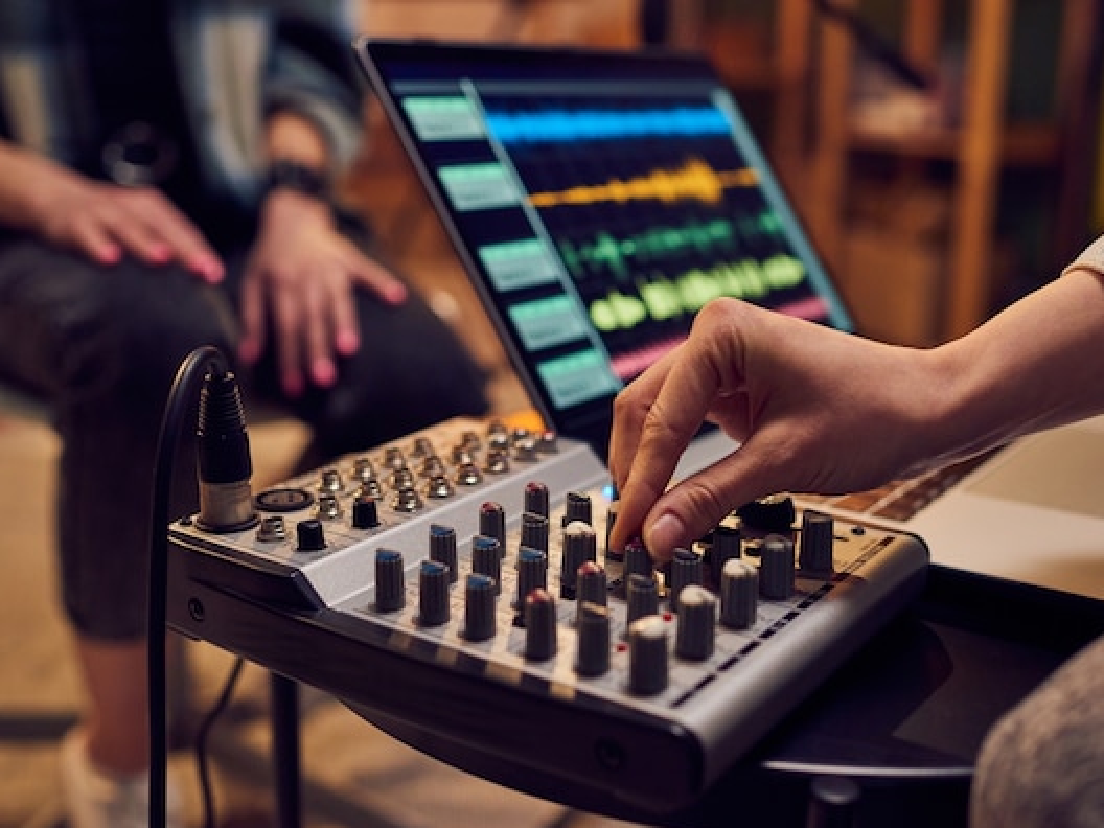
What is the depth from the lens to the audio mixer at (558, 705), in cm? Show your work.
Opposite edges: (175, 523), (808, 696)
Physical size parallel to the image plane ≈ 26.4 cm
Size in the image = √((808 - 175)² + (696 - 523)²) = 656 px
Focal length ≈ 1240 px
Distance = focal length × physical size / size in the image = 1240 × 26.4 / 656 = 49.9 cm
